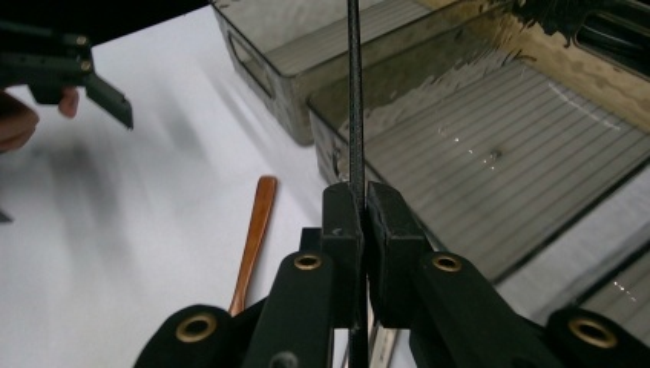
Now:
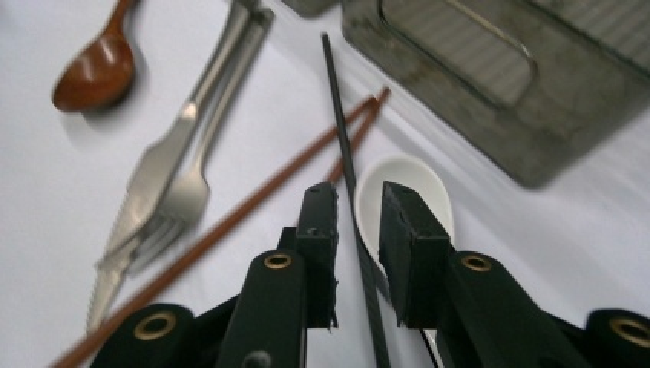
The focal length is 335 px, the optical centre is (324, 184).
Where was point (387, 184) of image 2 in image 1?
on the gripper
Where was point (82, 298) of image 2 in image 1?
out of view
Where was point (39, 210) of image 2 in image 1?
out of view
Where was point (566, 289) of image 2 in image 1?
out of view
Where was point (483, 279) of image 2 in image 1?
on the gripper
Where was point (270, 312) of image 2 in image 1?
on the gripper
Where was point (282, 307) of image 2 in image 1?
on the gripper
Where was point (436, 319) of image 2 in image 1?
on the gripper
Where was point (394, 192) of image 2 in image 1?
on the gripper
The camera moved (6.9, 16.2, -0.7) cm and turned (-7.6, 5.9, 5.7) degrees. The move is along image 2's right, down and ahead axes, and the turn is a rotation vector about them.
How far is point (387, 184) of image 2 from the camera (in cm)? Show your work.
Same point in image 1: it moves with the camera, so can't triangulate
Depth: about 9.5 cm
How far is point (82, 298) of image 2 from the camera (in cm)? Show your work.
Same point in image 1: out of view, so can't triangulate
Depth: about 15.0 cm
